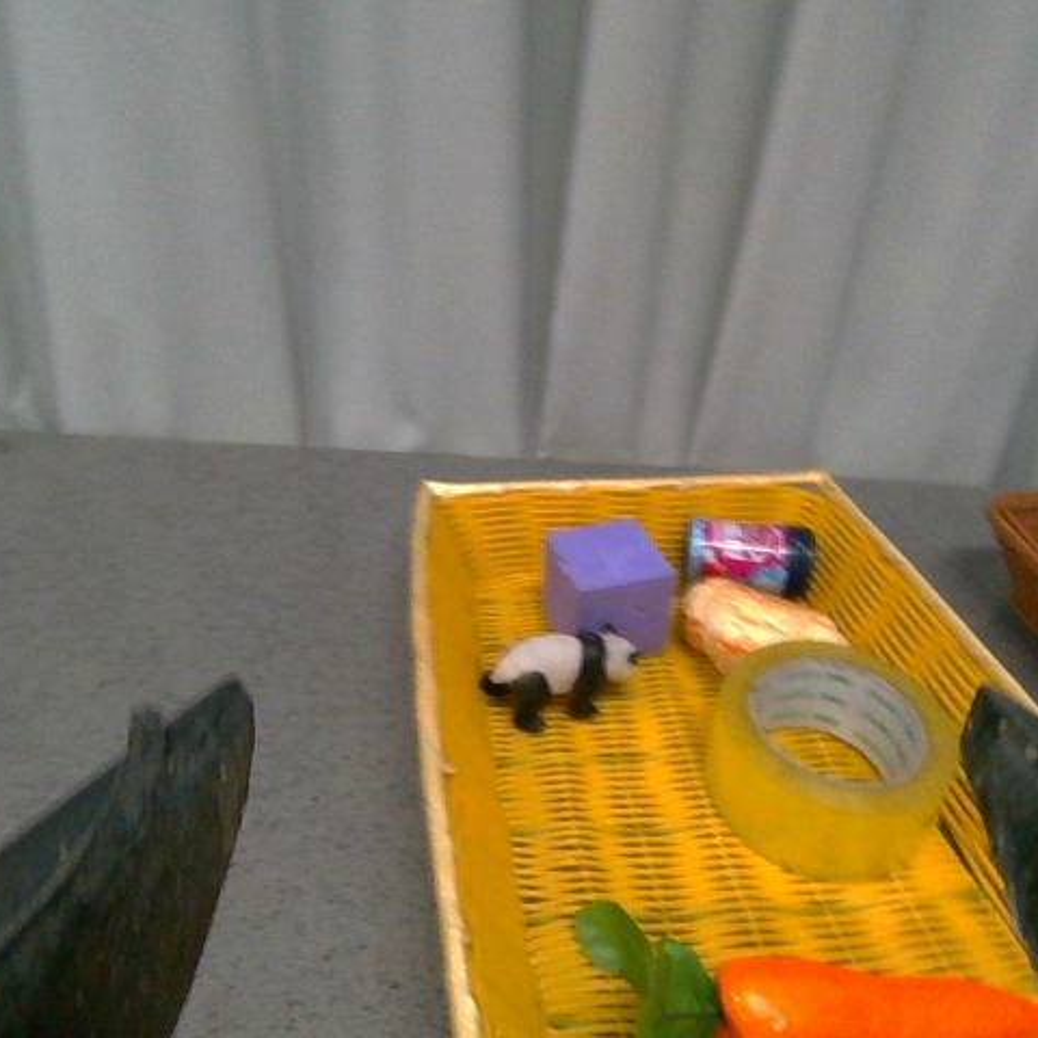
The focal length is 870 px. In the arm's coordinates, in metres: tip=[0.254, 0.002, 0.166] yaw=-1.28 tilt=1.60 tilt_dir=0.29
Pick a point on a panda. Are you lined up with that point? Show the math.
Panda: pixel (556, 675)
Going straight down, the gripper lands: below the picture
Offset right in the picture: about 0.015 m
Offset up in the picture: about 0.280 m
Picture right, in the arm's axes = (cos(yaw), sin(yaw)) = (cos(-1.28), sin(-1.28)) = (0.287, -0.958)
Picture up, in the arm's axes = (-sin(yaw), cos(yaw)) = (0.958, 0.287)
Move = offset right * picture right + offset up * picture up = 0.015 * (0.287, -0.958) + 0.280 * (0.958, 0.287) = (0.273, 0.066) m
New position = tip + move = (0.254, 0.002) + (0.273, 0.066) = (0.527, 0.068) m
Distance to move = sqrt(0.273^2 + 0.066^2) = 0.281 m
Lined up (within 0.02 m)? 0.281 >= 0.02, so no
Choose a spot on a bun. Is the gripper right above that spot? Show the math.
Bun: pixel (753, 621)
Going straight down, the gripper lands: below the picture
Offset right in the picture: about 0.124 m
Offset up in the picture: about 0.312 m
Picture right, in the arm's axes = (cos(yaw), sin(yaw)) = (cos(-1.28), sin(-1.28)) = (0.287, -0.958)
Picture up, in the arm's axes = (-sin(yaw), cos(yaw)) = (0.958, 0.287)
Move = offset right * picture right + offset up * picture up = 0.124 * (0.287, -0.958) + 0.312 * (0.958, 0.287) = (0.334, -0.029) m
New position = tip + move = (0.254, 0.002) + (0.334, -0.029) = (0.588, -0.027) m
Distance to move = sqrt(0.334^2 + (-0.029)^2) = 0.335 m
Lined up (within 0.02 m)? 0.335 >= 0.02, so no
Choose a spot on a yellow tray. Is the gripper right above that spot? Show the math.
Yellow tray: pixel (433, 714)
Going straight down, the gripper lands: below the picture
Offset right in the picture: about -0.042 m
Offset up in the picture: about 0.214 m
Picture right, in the arm's axes = (cos(yaw), sin(yaw)) = (cos(-1.28), sin(-1.28)) = (0.287, -0.958)
Picture up, in the arm's axes = (-sin(yaw), cos(yaw)) = (0.958, 0.287)
Move = offset right * picture right + offset up * picture up = -0.042 * (0.287, -0.958) + 0.214 * (0.958, 0.287) = (0.193, 0.102) m
New position = tip + move = (0.254, 0.002) + (0.193, 0.102) = (0.447, 0.104) m
Distance to move = sqrt(0.193^2 + 0.102^2) = 0.218 m
Lined up (within 0.02 m)? 0.218 >= 0.02, so no
